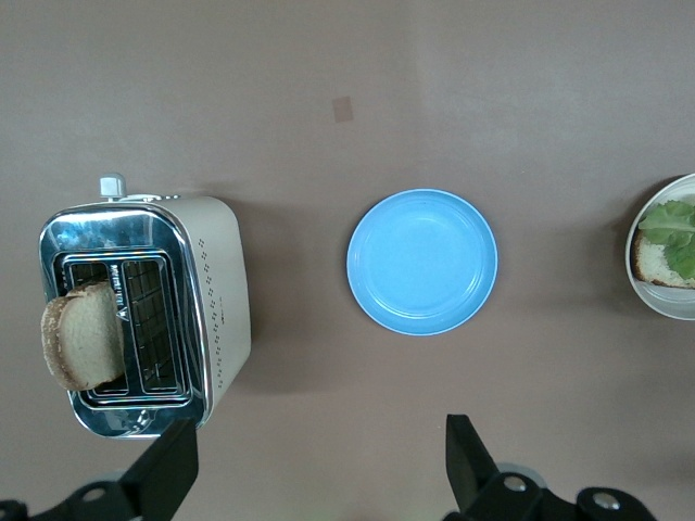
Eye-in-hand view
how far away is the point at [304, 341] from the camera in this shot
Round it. 61cm.
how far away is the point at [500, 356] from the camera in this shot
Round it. 61cm.
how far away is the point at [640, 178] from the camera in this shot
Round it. 55cm.
